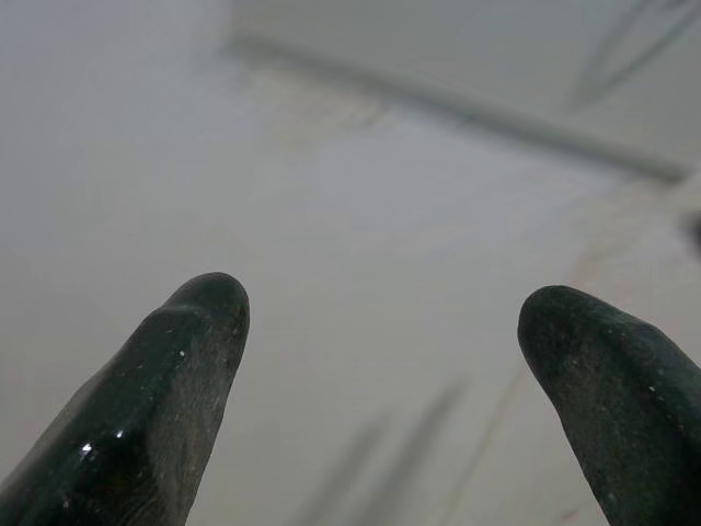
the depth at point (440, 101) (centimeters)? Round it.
Approx. 26cm.
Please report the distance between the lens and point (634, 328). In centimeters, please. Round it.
Approx. 7cm.
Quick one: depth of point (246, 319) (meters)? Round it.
Approx. 0.10m.
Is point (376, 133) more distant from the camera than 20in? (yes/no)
No.
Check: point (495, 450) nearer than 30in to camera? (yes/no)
Yes.
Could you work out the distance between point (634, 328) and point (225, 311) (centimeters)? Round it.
Approx. 7cm.
